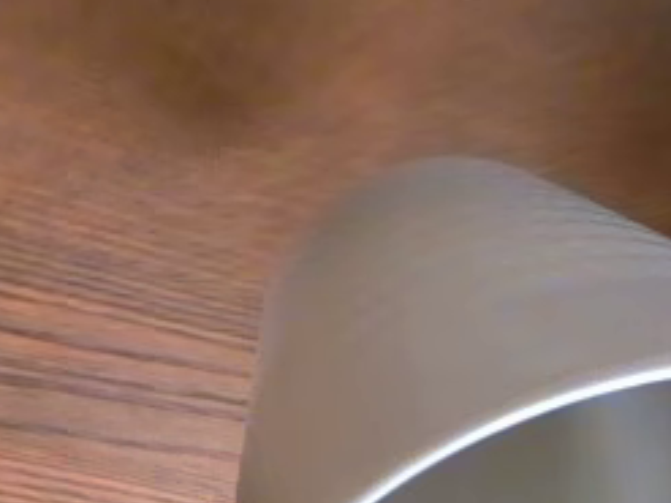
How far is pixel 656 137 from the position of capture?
0.740ft

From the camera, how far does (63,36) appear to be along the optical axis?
167mm

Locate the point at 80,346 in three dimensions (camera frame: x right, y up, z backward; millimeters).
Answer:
(-55, -20, -185)

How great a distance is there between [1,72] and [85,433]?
3.15 inches

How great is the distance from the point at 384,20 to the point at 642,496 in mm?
109

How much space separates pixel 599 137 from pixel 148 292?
114 millimetres

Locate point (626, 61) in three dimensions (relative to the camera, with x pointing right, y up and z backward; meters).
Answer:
(0.068, 0.045, -0.216)

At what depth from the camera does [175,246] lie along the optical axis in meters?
0.19

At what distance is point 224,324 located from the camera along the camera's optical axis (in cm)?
19.6

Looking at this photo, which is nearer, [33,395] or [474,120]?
[33,395]

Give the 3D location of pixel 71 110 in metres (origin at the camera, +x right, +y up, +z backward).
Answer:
(-0.053, 0.028, -0.171)

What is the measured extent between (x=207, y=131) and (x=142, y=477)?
0.263ft

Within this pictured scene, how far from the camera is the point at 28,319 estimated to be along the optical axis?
179 millimetres

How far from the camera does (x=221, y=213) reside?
0.620 ft

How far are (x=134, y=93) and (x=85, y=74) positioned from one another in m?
0.01

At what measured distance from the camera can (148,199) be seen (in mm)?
182

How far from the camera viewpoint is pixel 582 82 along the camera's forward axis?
21.3 cm

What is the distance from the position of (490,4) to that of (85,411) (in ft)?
0.42

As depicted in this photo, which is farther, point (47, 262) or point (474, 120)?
point (474, 120)

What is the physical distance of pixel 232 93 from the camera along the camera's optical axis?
18.3cm
